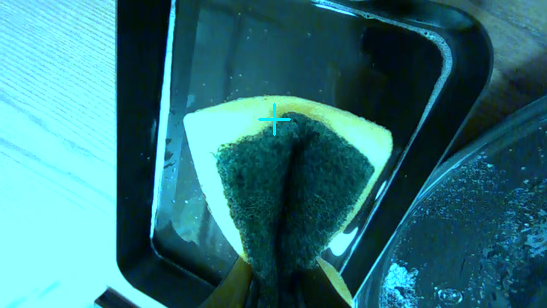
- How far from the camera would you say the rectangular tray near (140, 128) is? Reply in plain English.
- Looks like 8.6 in.
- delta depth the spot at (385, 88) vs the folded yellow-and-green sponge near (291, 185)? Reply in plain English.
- That's about 3.4 in.
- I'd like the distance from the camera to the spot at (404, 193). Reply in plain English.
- Looks like 6.6 in.
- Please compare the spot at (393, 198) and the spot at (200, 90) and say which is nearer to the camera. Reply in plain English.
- The spot at (393, 198), I think.
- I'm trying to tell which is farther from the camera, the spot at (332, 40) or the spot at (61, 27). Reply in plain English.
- The spot at (61, 27).
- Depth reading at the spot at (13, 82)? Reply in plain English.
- Close to 10.9 in.
